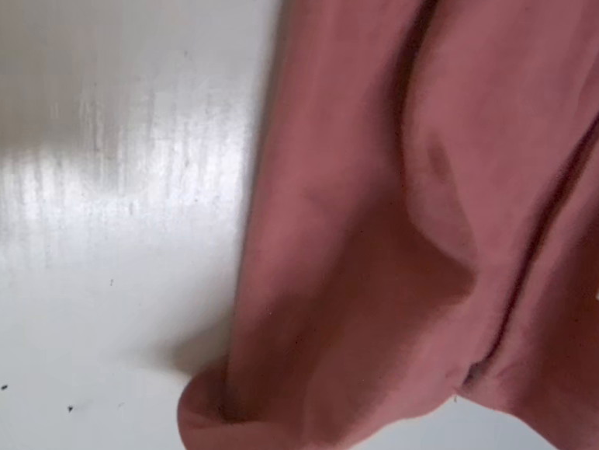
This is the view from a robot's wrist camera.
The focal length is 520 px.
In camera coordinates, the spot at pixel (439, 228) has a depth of 0.162 m.
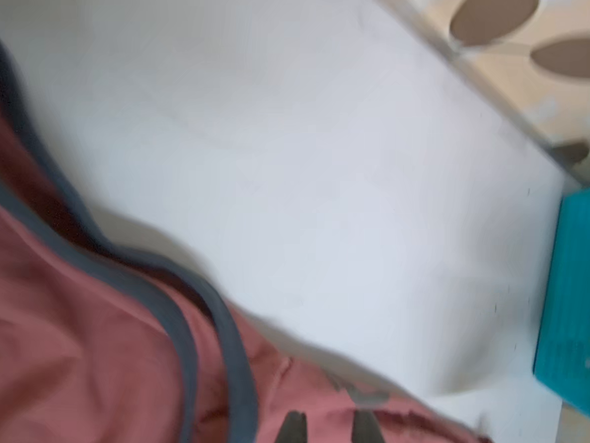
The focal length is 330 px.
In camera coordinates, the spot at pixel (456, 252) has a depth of 0.346 m.
